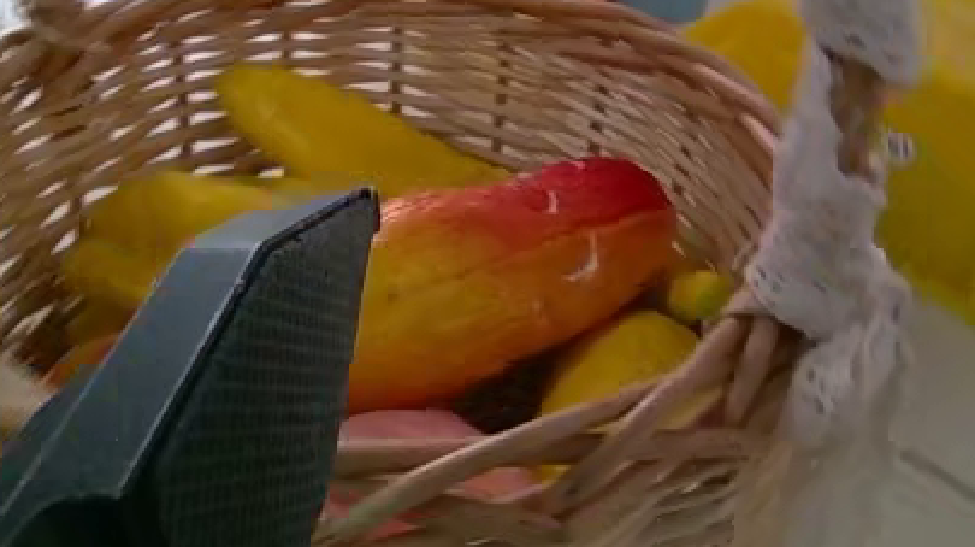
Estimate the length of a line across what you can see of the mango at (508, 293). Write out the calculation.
True size: about 4.4 cm
Edges: (485, 186), (523, 358)
Size in pixels = sqrt((523 - 485)^2 + (358 - 186)^2) = 176 px
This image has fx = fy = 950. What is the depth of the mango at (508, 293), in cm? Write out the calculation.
Distance from the camera = focal length * true size / size in pixels = 950 * 4.4 / 176 = 23.8 cm
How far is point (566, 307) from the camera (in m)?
0.230
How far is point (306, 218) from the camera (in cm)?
8.8
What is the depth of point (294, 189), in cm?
25.6
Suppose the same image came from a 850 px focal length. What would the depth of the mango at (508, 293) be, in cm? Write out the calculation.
Distance from the camera = focal length * true size / size in pixels = 850 * 4.4 / 176 = 21.3 cm
